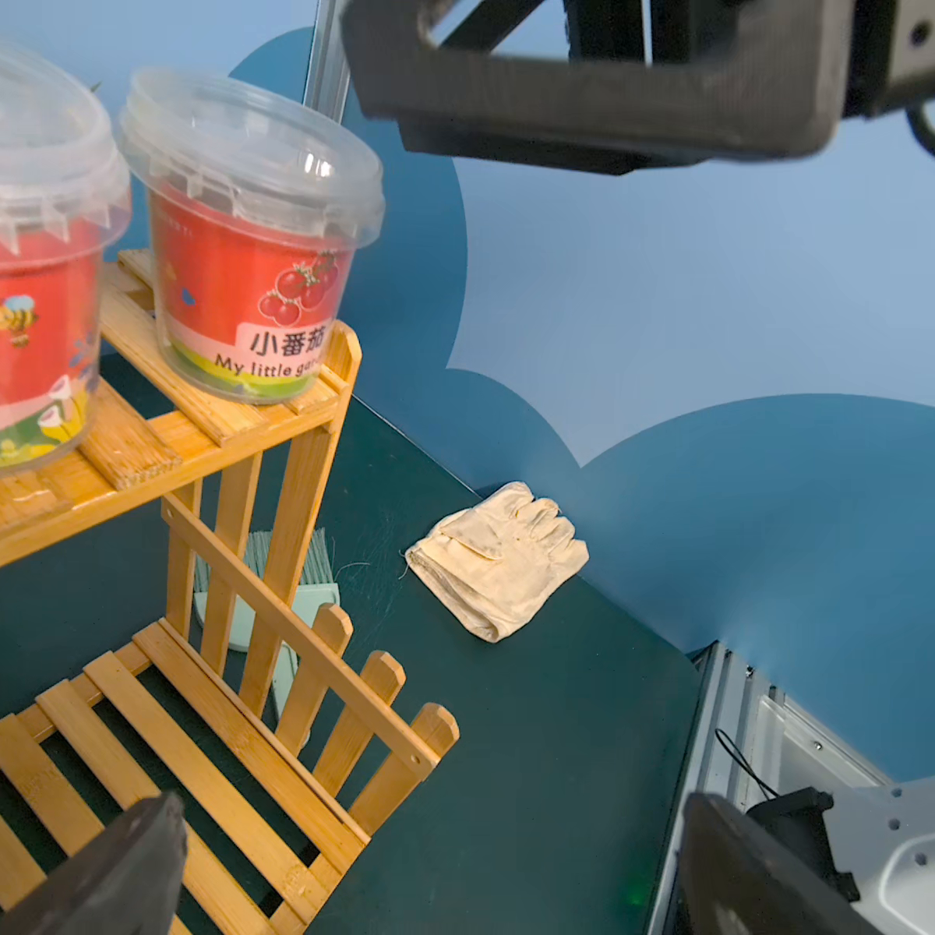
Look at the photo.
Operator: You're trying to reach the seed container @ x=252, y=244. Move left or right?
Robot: Left
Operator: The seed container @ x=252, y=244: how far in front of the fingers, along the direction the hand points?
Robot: 8.7 centimeters
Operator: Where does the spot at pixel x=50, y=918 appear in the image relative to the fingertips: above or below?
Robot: Below
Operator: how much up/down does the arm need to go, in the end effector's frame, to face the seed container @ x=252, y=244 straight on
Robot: 8.4 centimeters up
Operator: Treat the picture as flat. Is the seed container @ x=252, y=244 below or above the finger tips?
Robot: Above
